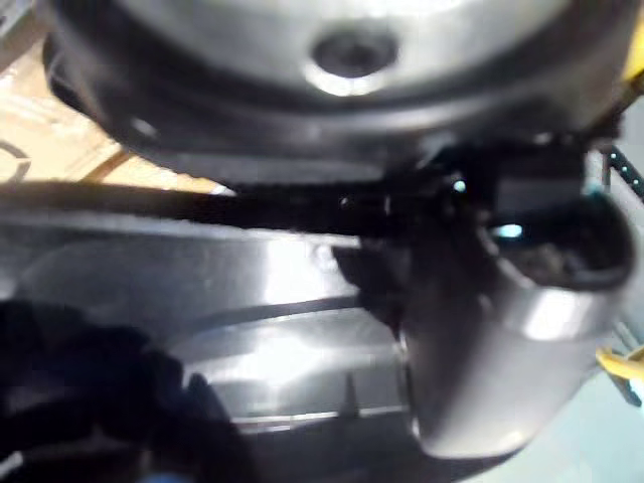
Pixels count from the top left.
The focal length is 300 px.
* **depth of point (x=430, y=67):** 4.2 cm
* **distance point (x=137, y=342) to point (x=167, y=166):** 7.1 cm
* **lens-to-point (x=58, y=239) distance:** 8.4 cm
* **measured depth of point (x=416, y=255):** 6.7 cm
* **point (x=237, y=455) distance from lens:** 11.8 cm
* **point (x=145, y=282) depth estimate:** 9.3 cm
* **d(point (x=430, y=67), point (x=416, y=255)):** 3.6 cm
